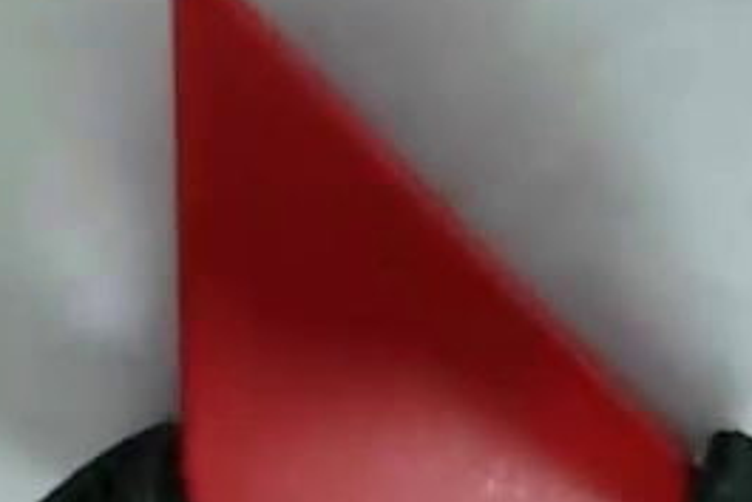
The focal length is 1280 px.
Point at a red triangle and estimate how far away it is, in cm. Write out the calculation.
Pixel: (421, 480)
Opposite edges: (185, 425), (644, 416)
Span in the image = √((644 − 185)² + (425 − 416)²) = 459 px
Real span ≈ 4.3 cm
Distance = focal length × real span ÷ span in the image = 1280 × 4.3 ÷ 459 = 12.0 cm
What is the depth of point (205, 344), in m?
0.117
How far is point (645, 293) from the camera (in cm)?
12.2
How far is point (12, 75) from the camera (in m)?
0.113
